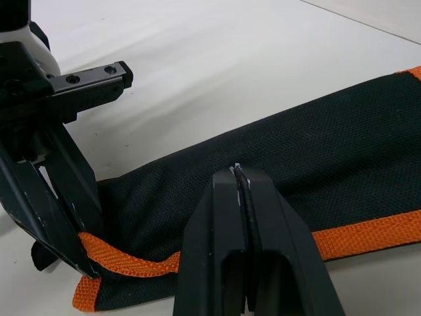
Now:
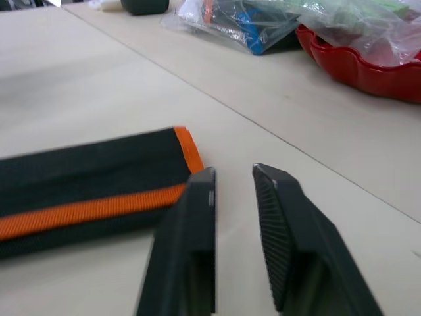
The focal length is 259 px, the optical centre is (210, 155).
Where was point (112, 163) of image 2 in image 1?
[357, 153]
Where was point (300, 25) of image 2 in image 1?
out of view
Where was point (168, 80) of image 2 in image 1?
[343, 15]
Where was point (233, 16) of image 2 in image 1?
out of view
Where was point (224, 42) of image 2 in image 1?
out of view
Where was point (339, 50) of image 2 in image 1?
out of view
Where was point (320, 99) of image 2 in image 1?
out of view
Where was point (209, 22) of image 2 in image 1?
out of view
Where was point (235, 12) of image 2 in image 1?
out of view
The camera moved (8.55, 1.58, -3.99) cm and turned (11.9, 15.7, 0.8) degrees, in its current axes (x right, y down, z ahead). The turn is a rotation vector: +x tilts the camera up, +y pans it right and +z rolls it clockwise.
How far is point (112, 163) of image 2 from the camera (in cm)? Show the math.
Same point in image 1: (357, 153)
Lens distortion: small
Without the rotation = (357, 153) rotated by (-11.9, -15.7, -0.8) degrees = (276, 204)
Parallax in x = 276 - 112 = 164 px
Pixels from centre = 276 - 210 = 66 px
Depth = (focal length * move right - pixels from centre * move ahead) / parallax = (259 * 8.55 - 66 * (-3.99)) / 164 = (2214.45 - (-263.34)) / 164 = 2477.79 / 164 = 15.1 cm
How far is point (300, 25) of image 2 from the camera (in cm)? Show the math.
Same point in image 1: out of view, so can't triangulate
Depth: about 28.3 cm
